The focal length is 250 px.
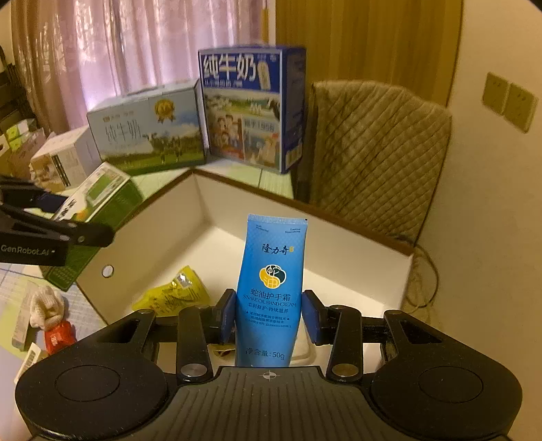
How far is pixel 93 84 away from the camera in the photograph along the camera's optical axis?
3.936ft

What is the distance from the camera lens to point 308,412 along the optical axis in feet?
0.14

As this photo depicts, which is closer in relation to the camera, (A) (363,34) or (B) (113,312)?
(B) (113,312)

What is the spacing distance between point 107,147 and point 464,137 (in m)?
0.93

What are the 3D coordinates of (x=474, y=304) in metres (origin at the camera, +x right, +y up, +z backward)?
(0.528, -0.206, -0.487)

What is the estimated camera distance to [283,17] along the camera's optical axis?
0.46 m

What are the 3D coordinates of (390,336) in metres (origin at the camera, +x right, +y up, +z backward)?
(0.039, -0.037, -0.072)

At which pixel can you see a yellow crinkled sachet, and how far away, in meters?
(173, 294), 0.325 meters

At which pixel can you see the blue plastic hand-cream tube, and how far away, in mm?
(270, 285), 135 mm

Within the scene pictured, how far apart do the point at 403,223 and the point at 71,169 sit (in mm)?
1011

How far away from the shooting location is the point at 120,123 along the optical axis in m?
0.50

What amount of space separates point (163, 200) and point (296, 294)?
0.29 m

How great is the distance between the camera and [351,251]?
0.31m

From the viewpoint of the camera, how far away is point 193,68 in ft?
4.19

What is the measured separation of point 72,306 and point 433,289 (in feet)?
3.02

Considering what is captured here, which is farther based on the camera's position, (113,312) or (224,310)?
(113,312)

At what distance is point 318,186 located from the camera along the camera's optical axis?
68.3 cm

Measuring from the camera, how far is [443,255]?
657 millimetres

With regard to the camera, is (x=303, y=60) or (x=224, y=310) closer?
(x=224, y=310)
